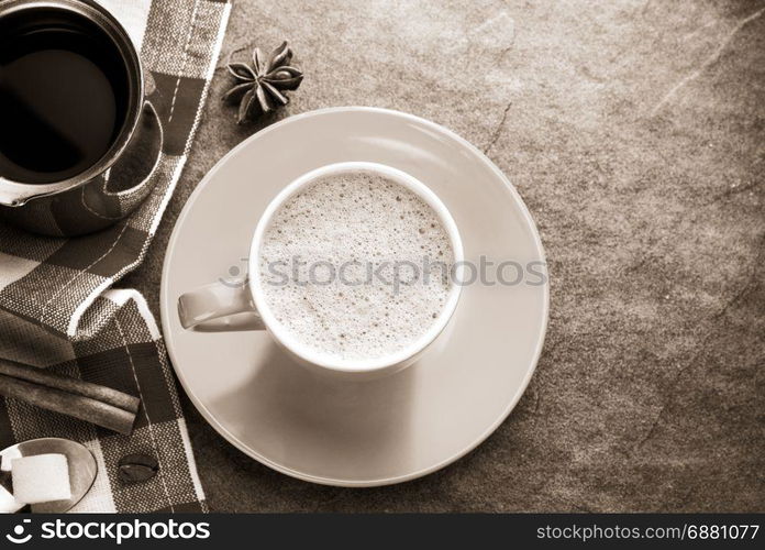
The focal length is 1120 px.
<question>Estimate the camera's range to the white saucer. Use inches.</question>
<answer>Depth: 17.3 inches.</answer>
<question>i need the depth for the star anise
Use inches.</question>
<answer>19.1 inches, roughly.</answer>
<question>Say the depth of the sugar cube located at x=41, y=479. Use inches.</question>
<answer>Roughly 17.7 inches from the viewpoint.</answer>
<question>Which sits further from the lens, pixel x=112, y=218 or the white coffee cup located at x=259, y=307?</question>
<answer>Pixel x=112, y=218 lies farther out.</answer>
